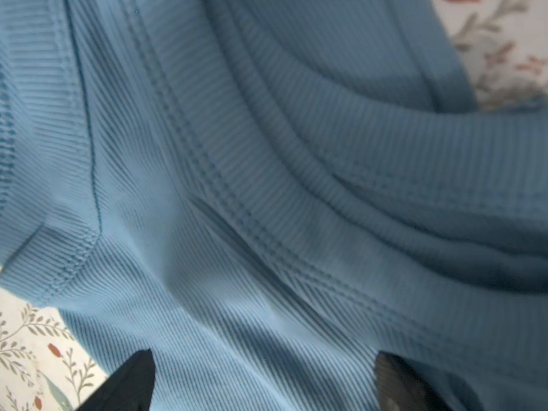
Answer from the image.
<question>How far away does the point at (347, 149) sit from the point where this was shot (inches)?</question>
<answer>about 3.1 inches</answer>
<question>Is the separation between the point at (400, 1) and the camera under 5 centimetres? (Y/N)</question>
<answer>N</answer>
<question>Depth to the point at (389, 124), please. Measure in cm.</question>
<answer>about 7.6 centimetres</answer>
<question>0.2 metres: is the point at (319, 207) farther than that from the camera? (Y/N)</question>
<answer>N</answer>
